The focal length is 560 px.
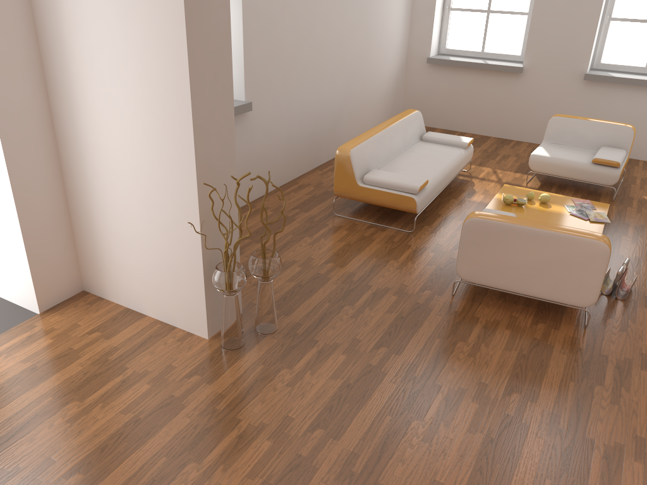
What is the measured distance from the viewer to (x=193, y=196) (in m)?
3.08

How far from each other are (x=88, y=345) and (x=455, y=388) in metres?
2.19

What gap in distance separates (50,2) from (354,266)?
2.66m

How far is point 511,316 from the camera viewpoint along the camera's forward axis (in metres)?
3.83

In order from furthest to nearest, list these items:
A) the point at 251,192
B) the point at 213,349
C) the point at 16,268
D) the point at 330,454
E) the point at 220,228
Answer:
the point at 251,192 → the point at 16,268 → the point at 213,349 → the point at 220,228 → the point at 330,454

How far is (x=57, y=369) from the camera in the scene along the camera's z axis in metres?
3.19

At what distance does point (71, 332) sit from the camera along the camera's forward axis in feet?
11.5

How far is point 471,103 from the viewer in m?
8.03

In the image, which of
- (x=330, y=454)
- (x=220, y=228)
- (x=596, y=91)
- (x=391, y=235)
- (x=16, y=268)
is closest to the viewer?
(x=330, y=454)

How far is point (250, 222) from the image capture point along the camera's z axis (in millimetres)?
5095

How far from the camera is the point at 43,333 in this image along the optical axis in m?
3.49

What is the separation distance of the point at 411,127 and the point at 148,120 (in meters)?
3.78

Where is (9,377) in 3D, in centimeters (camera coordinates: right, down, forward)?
(-175, 75, 311)

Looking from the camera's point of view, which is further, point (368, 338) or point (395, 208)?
point (395, 208)

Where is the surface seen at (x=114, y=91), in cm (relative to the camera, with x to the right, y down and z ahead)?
(-115, -83, 308)

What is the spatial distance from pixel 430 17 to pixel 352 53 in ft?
6.15

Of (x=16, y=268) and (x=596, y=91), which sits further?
(x=596, y=91)

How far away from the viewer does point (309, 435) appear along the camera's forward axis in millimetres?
2793

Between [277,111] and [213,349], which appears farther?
[277,111]

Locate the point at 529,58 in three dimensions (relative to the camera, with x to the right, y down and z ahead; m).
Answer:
(2.73, -2.45, 7.45)

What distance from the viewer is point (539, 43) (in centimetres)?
733

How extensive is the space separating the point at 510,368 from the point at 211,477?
5.97 feet

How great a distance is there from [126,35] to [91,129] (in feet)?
2.19
